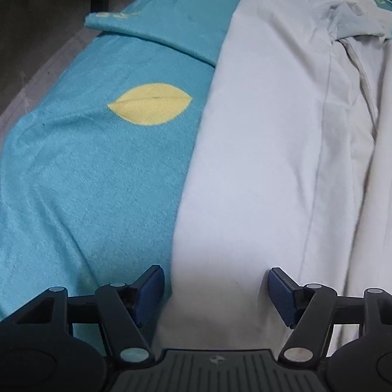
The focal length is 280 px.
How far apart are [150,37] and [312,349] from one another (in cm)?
27.4

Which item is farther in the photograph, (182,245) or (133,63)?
(133,63)

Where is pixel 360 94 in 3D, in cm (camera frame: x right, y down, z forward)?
(18.8, -12.1, 26.8)

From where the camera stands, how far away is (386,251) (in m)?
0.20

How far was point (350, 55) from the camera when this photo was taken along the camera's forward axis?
0.29 metres

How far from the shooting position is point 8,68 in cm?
64.2

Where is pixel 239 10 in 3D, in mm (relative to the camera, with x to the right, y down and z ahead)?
(45, -208, 260)

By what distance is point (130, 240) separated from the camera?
16.7 cm

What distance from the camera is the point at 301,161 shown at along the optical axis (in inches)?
7.89

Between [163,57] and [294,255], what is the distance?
0.20 metres

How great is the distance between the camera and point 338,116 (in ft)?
0.72

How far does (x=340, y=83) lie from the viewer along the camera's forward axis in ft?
0.81

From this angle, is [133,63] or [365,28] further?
[365,28]

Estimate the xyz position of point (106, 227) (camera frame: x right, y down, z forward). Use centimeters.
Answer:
(-5.6, 1.9, 16.7)

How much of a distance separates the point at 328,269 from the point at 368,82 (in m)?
0.25

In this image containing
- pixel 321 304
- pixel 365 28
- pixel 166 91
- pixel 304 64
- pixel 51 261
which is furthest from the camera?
pixel 365 28

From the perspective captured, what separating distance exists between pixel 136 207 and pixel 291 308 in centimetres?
11.2

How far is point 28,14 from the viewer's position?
724 millimetres

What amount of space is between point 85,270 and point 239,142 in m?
0.13

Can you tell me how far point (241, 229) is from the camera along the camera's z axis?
17.5 centimetres

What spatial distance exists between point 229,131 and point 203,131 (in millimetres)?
19

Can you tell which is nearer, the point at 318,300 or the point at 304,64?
the point at 318,300

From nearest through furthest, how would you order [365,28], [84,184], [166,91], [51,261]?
[51,261] → [84,184] → [166,91] → [365,28]
